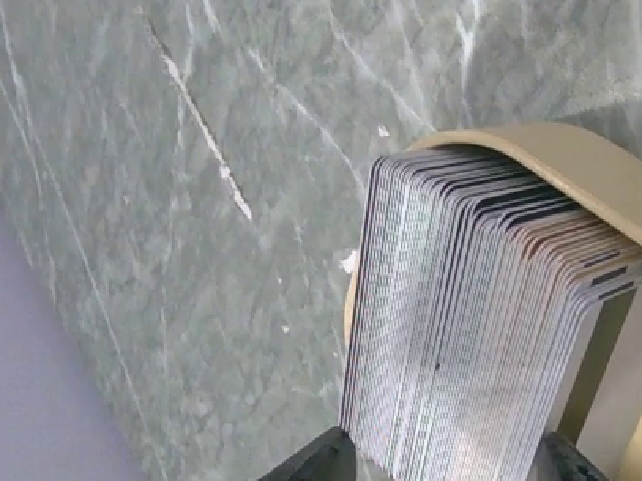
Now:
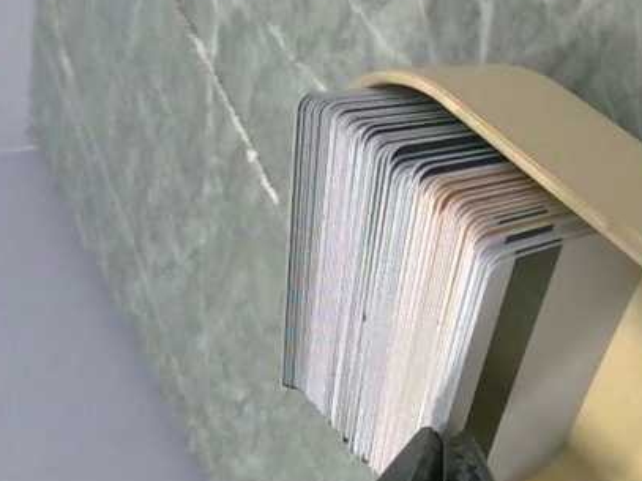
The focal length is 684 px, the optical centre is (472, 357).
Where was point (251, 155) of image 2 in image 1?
[224, 172]
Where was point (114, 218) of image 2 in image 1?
[66, 235]
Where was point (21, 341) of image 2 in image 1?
out of view
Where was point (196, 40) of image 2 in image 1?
[168, 61]
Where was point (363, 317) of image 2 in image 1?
moved
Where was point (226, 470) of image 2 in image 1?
out of view
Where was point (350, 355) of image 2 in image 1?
moved
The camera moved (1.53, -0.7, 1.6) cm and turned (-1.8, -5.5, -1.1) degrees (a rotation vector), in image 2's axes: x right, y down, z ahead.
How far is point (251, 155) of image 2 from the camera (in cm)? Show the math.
In image 1: (224, 172)
Lens distortion: small
Without the rotation = (224, 172) rotated by (1.8, 5.5, 1.1) degrees = (298, 150)
Disparity in x = 298 − 251 = 47 px
Pixels from centre = 298 − 472 = -174 px
Depth = (focal length × move right − pixels from centre × move ahead) / disparity = (684 × 1.53 − (-174) × 1.6) / 47 = (1046.52 − (-278.4)) / 47 = 1324.92 / 47 = 28.2 cm
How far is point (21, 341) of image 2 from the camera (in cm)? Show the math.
In image 1: out of view, so can't triangulate
Depth by eye ≈ 48.4 cm
